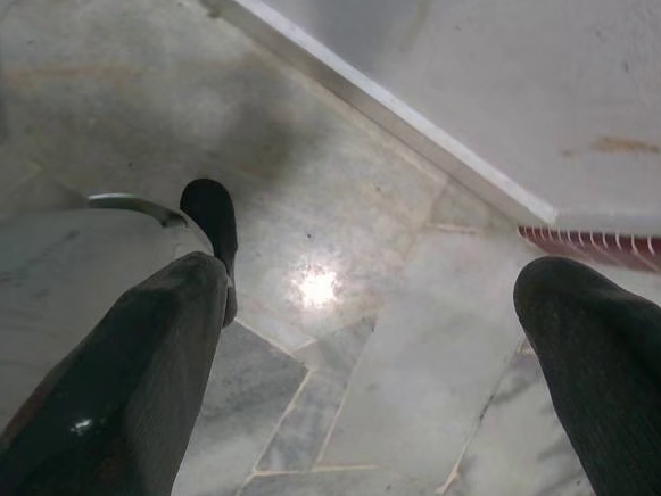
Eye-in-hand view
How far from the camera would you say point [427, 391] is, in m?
0.661 m
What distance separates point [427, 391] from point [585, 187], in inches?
14.5 in
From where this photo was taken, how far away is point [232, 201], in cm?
61.6 cm
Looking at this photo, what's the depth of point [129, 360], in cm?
6.2 cm
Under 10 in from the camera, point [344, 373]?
nope
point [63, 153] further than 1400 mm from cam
nope
